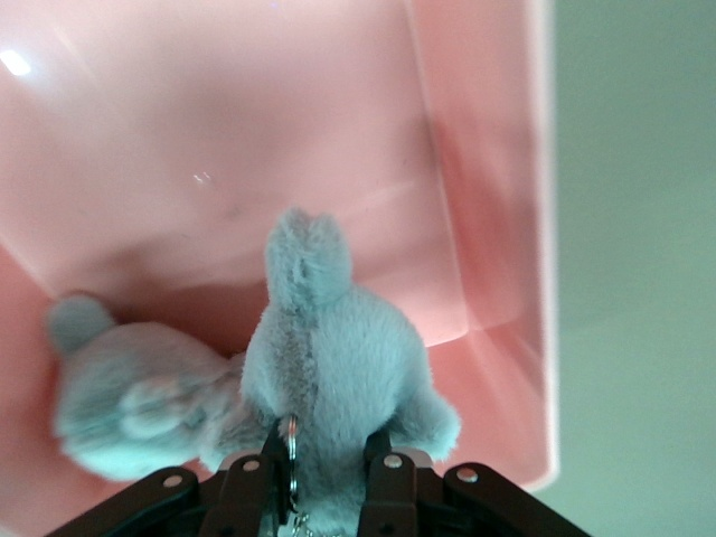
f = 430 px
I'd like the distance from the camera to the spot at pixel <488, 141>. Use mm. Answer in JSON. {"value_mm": 187}
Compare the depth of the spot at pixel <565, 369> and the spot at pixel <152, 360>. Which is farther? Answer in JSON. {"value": "spot at pixel <565, 369>"}
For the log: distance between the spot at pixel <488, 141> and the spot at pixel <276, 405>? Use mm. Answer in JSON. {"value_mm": 138}
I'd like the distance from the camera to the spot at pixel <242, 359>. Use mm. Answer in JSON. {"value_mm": 249}
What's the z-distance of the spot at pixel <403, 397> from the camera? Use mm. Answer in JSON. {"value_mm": 138}
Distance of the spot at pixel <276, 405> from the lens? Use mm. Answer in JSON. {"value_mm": 130}
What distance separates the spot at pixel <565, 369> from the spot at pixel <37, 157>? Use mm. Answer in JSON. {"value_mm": 340}
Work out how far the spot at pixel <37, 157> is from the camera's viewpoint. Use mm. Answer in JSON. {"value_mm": 191}
